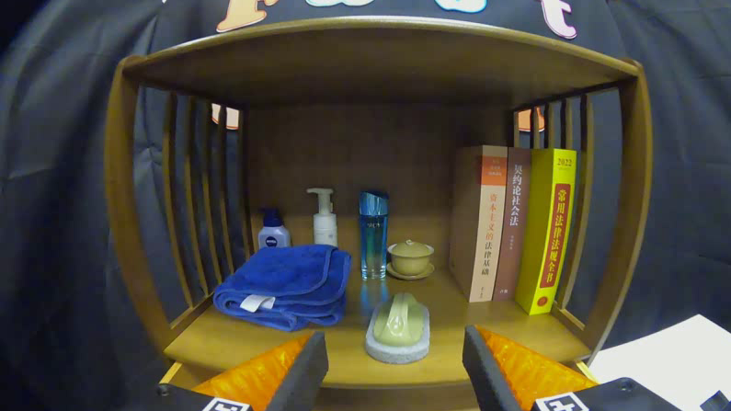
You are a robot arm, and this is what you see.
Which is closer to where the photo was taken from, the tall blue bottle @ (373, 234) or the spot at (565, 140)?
the spot at (565, 140)
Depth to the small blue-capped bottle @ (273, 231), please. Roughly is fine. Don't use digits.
five hundred sixty-five millimetres
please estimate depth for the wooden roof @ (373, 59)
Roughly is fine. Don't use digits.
three hundred seven millimetres
